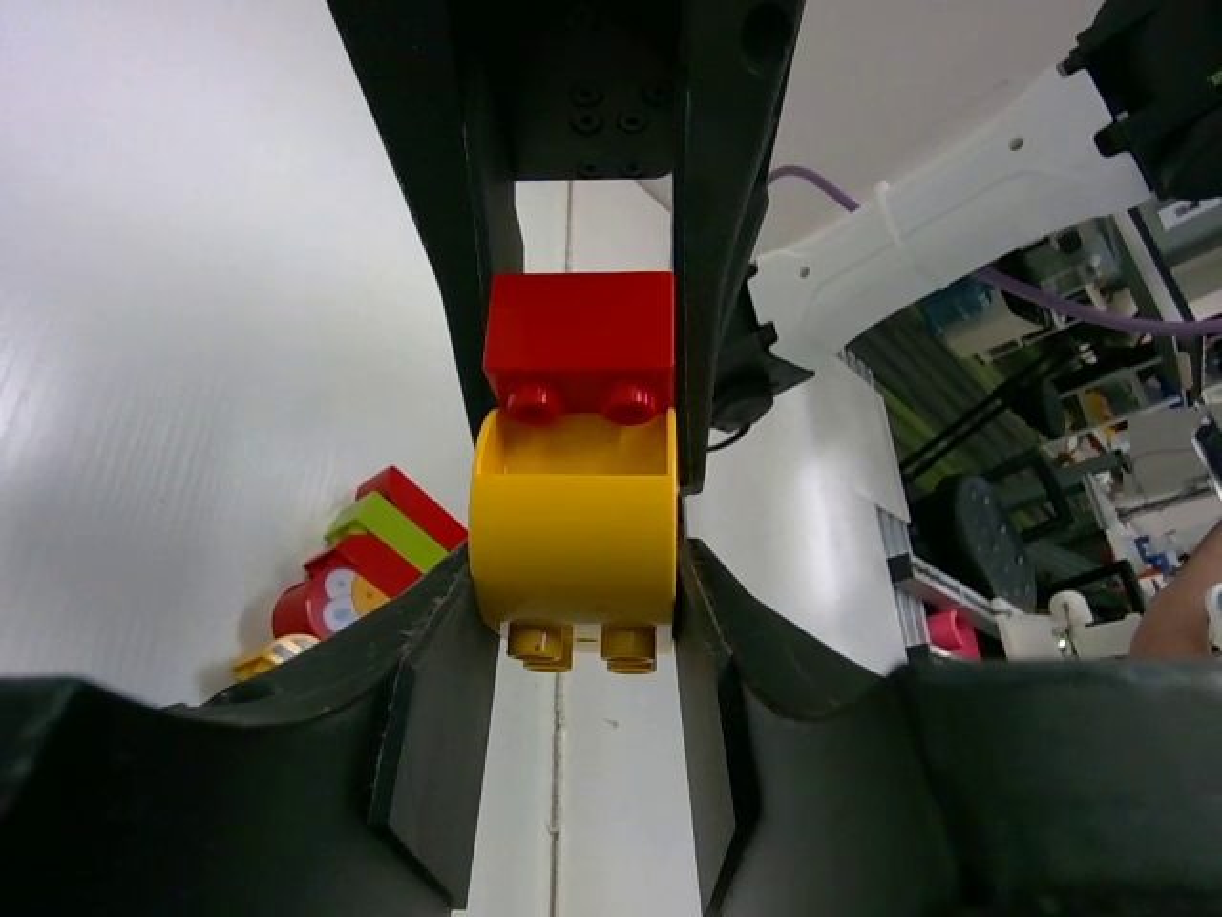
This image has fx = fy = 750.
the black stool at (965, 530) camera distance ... 133.1 centimeters
